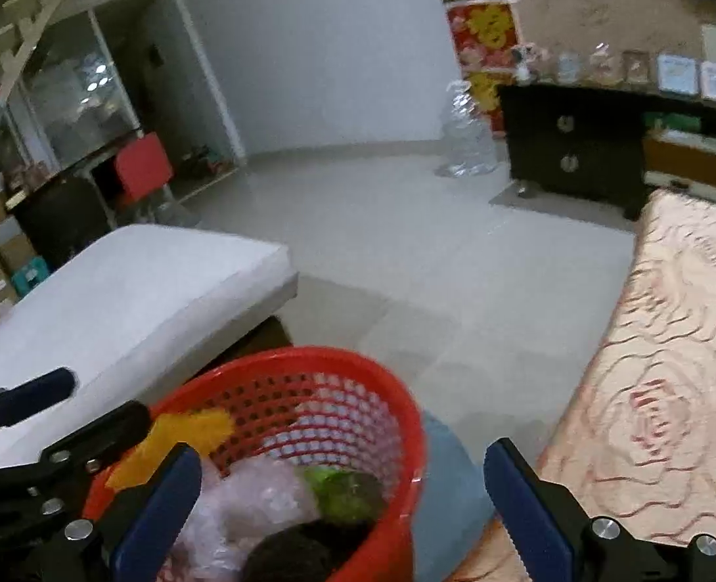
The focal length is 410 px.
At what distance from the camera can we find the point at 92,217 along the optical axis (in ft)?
6.252

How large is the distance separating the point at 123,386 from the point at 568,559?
476 mm

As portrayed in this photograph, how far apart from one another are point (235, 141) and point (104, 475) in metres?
3.698

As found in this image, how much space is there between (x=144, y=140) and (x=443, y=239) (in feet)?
5.930

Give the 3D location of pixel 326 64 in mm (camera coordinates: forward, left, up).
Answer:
(2258, 183, 1427)

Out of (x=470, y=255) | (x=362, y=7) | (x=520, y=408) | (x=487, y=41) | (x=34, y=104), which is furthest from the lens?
(x=34, y=104)

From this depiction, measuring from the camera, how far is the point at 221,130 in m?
3.468

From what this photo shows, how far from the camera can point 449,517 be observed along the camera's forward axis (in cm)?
30.4

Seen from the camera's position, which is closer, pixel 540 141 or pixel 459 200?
pixel 540 141

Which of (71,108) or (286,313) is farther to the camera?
(71,108)

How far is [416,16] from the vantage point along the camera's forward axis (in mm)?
1667

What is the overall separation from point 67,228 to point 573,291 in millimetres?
2388

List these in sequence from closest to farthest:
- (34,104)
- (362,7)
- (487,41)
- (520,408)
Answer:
(520,408) → (487,41) → (362,7) → (34,104)

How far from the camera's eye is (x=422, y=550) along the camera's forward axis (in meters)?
0.282

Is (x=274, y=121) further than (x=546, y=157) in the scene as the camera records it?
Yes

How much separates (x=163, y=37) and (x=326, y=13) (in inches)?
89.40

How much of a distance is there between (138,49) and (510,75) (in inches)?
164.58

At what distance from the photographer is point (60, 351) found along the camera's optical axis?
467mm

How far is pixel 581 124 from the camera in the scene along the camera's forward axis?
3.555 feet

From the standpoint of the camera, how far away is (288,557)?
0.186 meters

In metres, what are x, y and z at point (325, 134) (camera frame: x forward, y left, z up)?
(2.655, 0.214, 1.082)

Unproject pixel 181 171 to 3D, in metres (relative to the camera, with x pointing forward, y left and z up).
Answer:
(3.864, 1.822, 1.299)

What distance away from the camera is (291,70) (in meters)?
2.482
